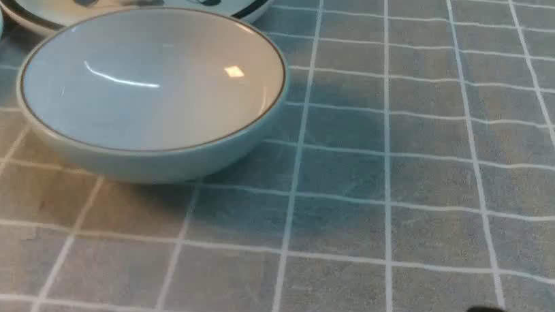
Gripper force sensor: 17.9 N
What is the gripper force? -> The gripper force is 17.9 N.
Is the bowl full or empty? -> Empty
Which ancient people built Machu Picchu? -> Machu Picchu was built by the Inca.
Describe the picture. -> A pale bowl with a dark rim sits on a grey surface with a white grid pattern, with part of a plate-like dish behind it.
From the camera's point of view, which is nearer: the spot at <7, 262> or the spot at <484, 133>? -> The spot at <7, 262>.
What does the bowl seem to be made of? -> It looks like glazed ceramic.
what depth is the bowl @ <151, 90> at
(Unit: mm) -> 361 mm.
